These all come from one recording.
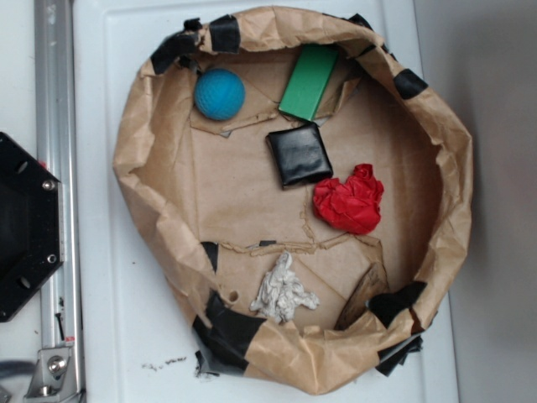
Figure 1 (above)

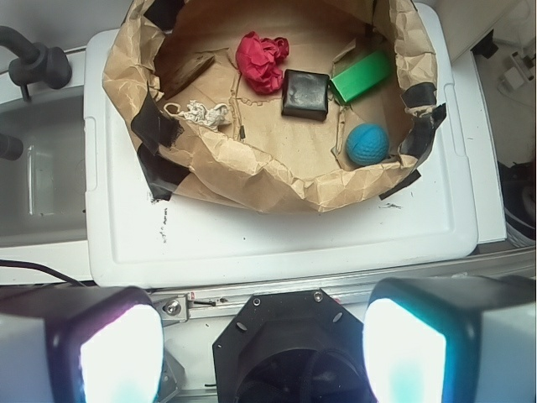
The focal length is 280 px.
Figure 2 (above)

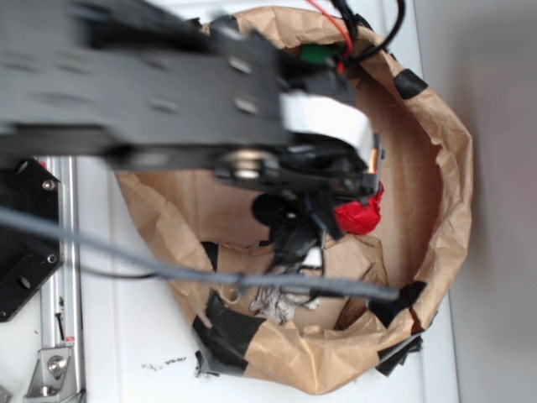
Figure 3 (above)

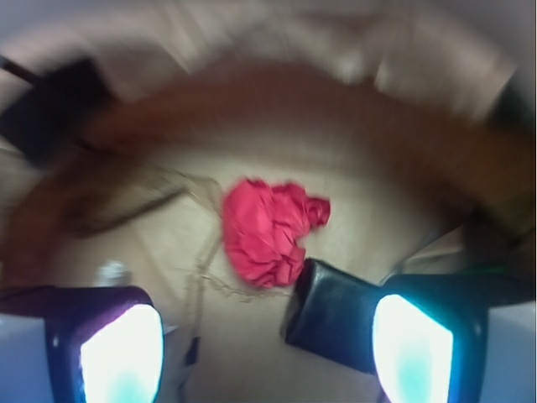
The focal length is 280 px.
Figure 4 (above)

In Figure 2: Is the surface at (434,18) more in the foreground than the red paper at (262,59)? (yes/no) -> No.
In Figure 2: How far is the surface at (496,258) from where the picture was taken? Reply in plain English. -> Around 0.273 metres.
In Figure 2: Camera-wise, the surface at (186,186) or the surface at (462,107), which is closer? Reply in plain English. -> It looks like the surface at (186,186) is nearer.
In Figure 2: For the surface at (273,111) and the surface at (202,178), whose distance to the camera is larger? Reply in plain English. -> The farther one is the surface at (273,111).
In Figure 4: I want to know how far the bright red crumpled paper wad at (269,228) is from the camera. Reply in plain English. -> Depth: 0.115 metres.
